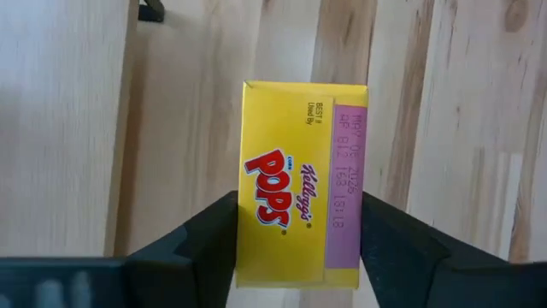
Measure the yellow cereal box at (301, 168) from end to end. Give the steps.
True span ≈ 6.8 cm
Endpoints: (296, 287), (305, 83)
Span in the image = sqrt((305 - 296)^2 + (287 - 83)^2) = 204 px
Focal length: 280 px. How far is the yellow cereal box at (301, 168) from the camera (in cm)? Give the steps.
Depth = focal length * true span / span in the image = 280 * 6.8 / 204 = 9.3 cm
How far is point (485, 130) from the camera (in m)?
0.218
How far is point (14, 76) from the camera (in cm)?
16.2
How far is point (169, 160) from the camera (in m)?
0.212
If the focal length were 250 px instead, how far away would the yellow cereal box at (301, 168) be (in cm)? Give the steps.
Depth = focal length * true span / span in the image = 250 * 6.8 / 204 = 8.3 cm
